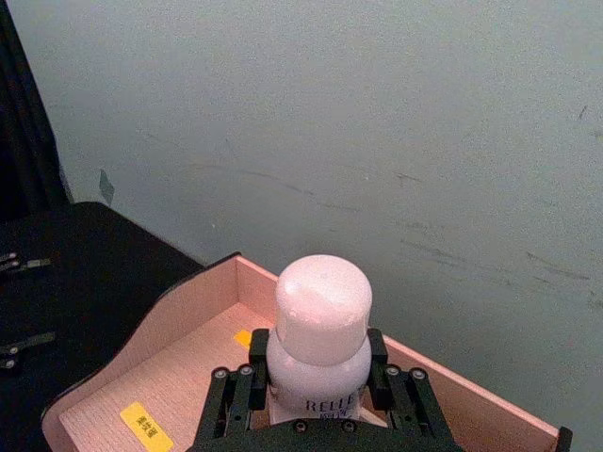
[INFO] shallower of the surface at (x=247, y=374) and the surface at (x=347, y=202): the surface at (x=247, y=374)
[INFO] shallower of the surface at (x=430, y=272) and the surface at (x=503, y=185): the surface at (x=503, y=185)
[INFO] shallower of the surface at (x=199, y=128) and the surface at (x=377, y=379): the surface at (x=377, y=379)
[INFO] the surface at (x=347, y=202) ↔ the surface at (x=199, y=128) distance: 229 mm
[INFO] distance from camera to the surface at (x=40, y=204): 849 mm
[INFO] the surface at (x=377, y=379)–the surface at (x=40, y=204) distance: 952 mm
